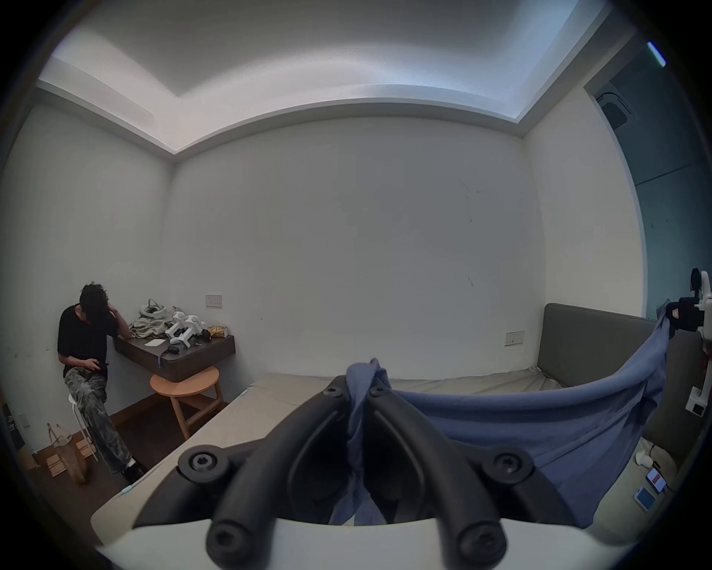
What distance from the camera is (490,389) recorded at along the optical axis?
1.019 meters

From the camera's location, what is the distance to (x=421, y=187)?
1.228 m

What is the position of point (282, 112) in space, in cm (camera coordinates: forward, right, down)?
(114.5, -54.7, -127.3)

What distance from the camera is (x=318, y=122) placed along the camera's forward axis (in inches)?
50.24

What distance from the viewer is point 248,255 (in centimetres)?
133.9

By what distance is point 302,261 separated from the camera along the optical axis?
4.281 ft

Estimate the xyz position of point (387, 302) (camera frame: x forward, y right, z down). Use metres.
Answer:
(1.264, 0.190, 0.101)

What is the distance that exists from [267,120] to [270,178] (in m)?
0.507

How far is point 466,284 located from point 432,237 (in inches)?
14.44

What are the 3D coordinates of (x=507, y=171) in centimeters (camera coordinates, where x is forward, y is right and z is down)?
(115.6, 113.4, -85.8)

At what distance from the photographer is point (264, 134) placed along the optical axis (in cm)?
131.5

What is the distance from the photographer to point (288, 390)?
112.3 cm

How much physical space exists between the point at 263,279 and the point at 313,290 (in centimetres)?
36.3

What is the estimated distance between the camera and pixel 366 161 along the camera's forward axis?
1.253 metres

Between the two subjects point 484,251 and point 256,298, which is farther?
point 256,298

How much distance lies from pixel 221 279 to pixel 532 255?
7.496 feet

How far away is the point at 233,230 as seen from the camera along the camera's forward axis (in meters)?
1.347

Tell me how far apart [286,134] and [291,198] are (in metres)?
0.592

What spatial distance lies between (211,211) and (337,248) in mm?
1110
